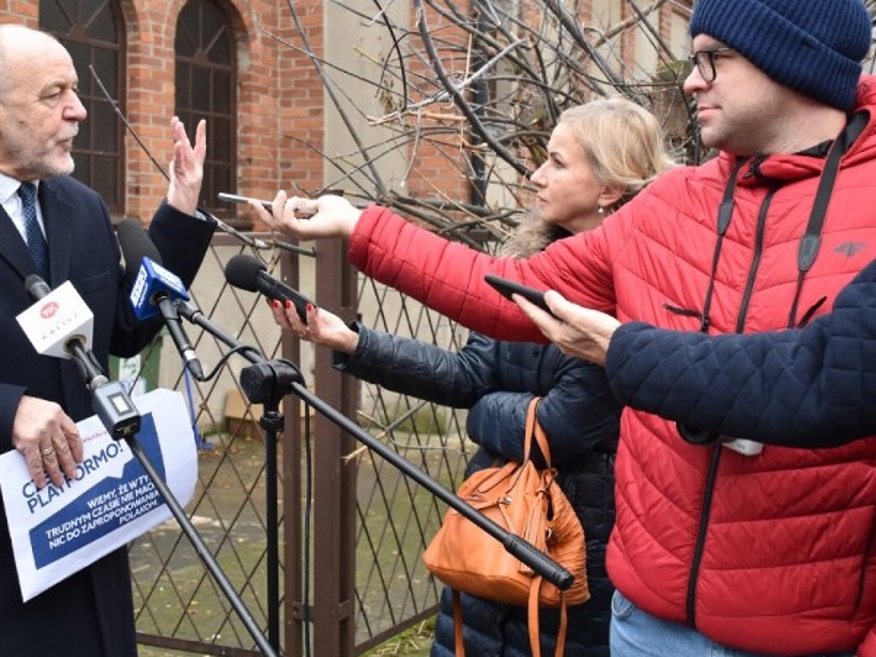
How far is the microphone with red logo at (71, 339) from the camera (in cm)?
217.6
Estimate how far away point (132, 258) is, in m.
2.29
